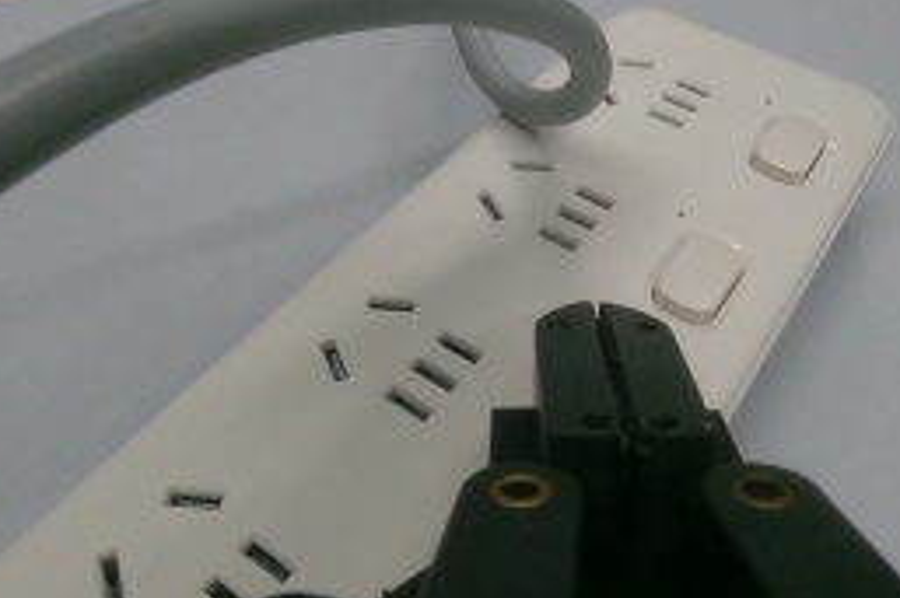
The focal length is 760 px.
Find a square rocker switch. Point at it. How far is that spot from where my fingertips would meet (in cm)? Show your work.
Where the fingertips would meet: at (583, 379), depth ≈ 11.4 cm
Square rocker switch: at (695, 278), depth ≈ 13.0 cm
Forward = object depth - fingertip depth = 13.0 - 11.4 = 1.6 cm
Right of the fingertips ≈ 2.1 cm
Down from the fingertips ≈ -1.6 cm
Distance = sqrt(forward^2 + right^2 + down^2) = sqrt(1.6^2 + 2.1^2 + (-1.6)^2) = 3.1 cm
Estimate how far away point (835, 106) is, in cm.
16.3
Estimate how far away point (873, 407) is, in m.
0.15
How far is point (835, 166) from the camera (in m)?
0.15
